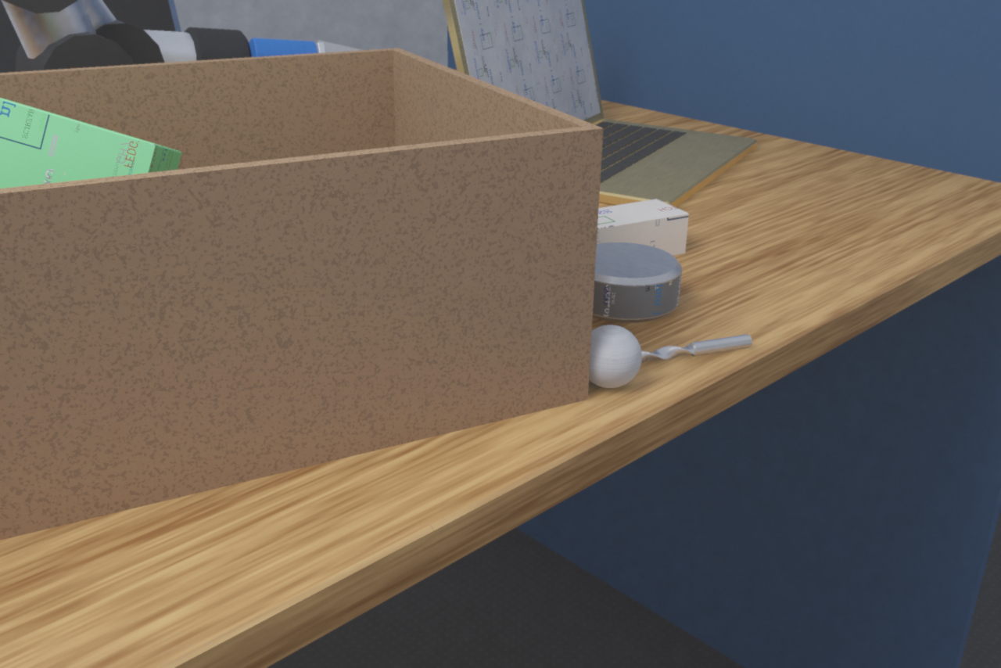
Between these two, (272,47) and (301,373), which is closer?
(301,373)

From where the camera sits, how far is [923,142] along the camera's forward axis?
1.15m

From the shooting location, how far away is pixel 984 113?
3.592 feet

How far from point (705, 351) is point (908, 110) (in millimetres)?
622

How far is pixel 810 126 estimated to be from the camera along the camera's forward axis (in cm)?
124.6

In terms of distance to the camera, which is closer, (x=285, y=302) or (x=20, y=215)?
(x=20, y=215)

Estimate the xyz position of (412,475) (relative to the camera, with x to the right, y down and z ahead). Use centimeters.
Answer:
(-4.8, 7.7, 55.3)

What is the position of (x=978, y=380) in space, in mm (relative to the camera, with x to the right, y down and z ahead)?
(554, 54, 1182)

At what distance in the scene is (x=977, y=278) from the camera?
1.15 metres

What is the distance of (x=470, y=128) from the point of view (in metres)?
0.70

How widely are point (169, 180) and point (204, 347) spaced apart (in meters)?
0.09

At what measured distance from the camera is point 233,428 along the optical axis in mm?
530

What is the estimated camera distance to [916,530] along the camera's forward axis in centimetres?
129.7

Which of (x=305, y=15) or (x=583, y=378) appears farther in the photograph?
(x=305, y=15)

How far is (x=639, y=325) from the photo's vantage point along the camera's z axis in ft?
2.43

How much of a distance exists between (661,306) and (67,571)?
0.44 metres

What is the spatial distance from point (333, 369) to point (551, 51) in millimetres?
749
